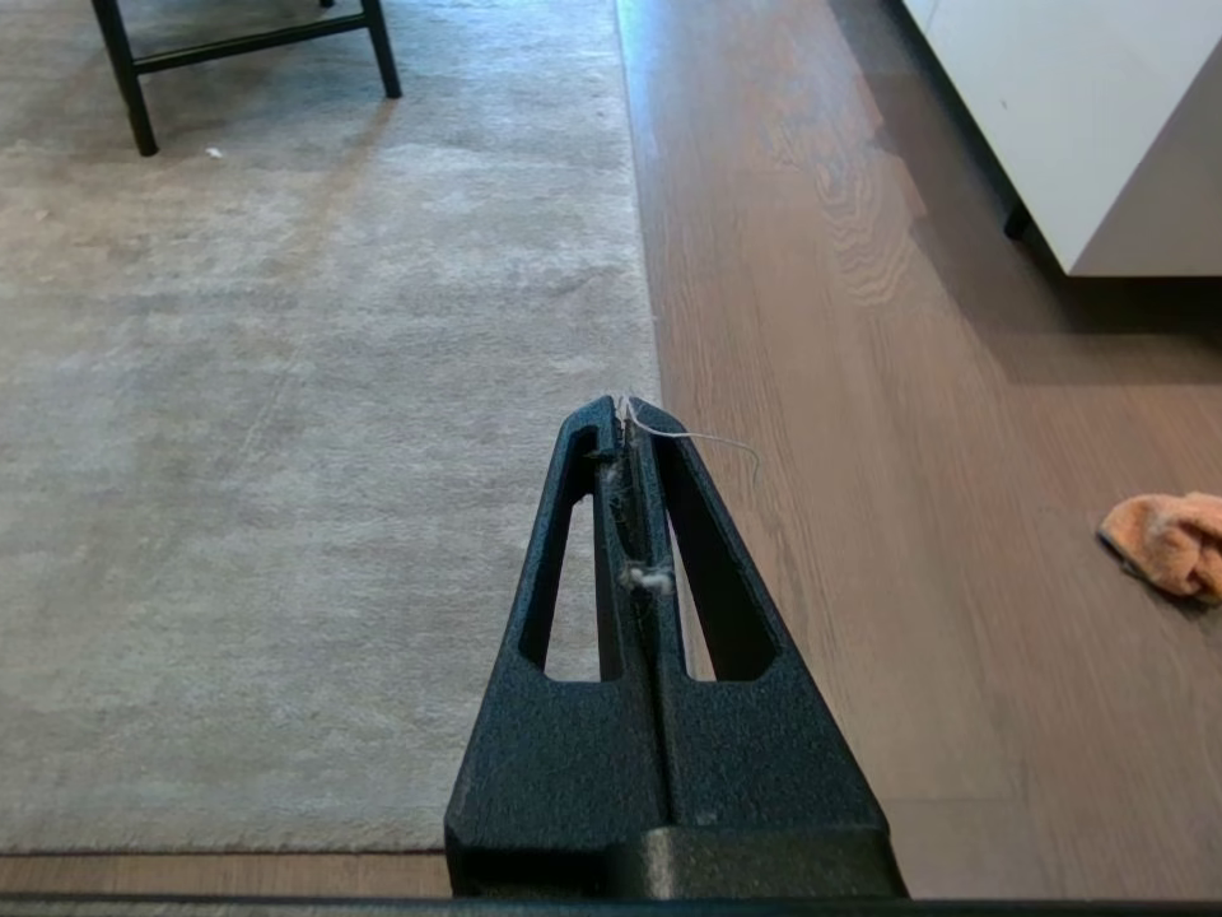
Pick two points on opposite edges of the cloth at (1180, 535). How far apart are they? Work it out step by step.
True span ~ 10.8 cm
Edge pixels: (1166, 597), (1191, 491)
Span in the image = sqrt((1191 - 1166)**2 + (597 - 491)**2) = 109 px
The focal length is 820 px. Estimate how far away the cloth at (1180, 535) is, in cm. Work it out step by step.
Depth = focal length * true span / span in the image = 820 * 10.8 / 109 = 81.2 cm
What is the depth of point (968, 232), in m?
1.180
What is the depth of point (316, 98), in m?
1.371
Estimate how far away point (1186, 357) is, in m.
1.032
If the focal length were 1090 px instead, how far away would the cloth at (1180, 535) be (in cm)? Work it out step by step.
Depth = focal length * true span / span in the image = 1090 * 10.8 / 109 = 108.0 cm
